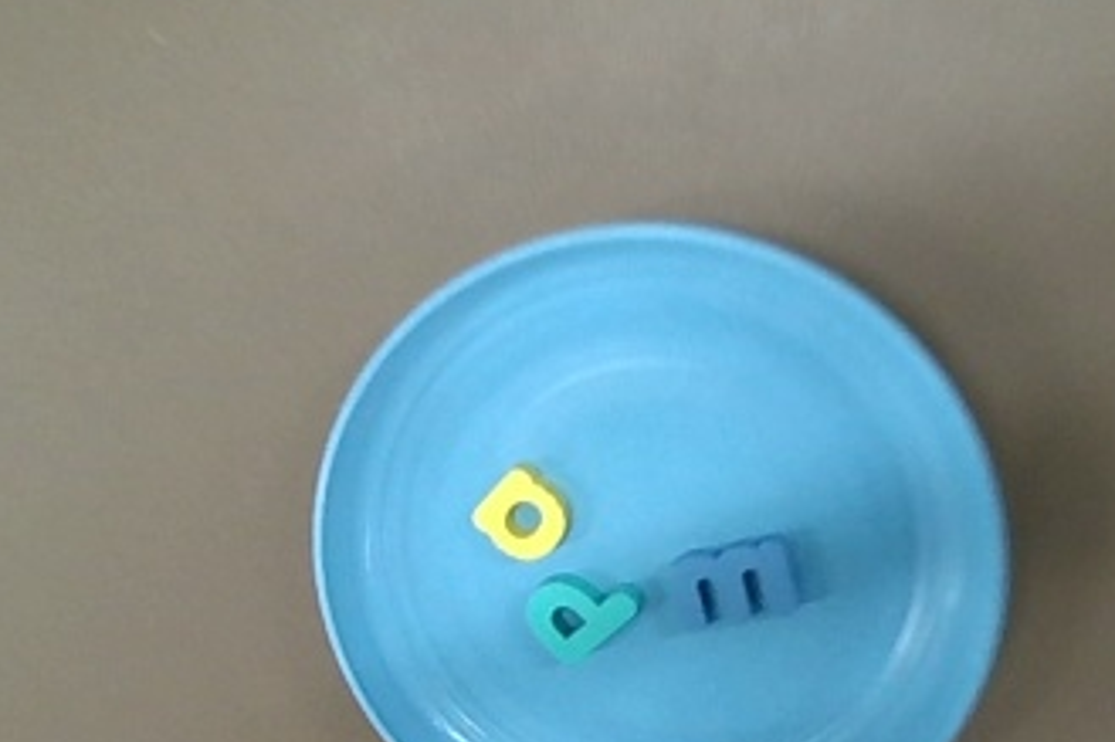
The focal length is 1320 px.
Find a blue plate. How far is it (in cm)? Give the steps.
Position in the image: (696, 381)
Edges: (316, 552), (1004, 552)
Size in the image = 1004 - 316 = 688 px
Actual size ≈ 19.9 cm
Depth = focal length · actual size / size in the image = 1320 · 19.9 / 688 = 38.2 cm
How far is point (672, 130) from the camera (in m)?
0.362
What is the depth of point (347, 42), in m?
0.365
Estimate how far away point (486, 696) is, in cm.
41.3
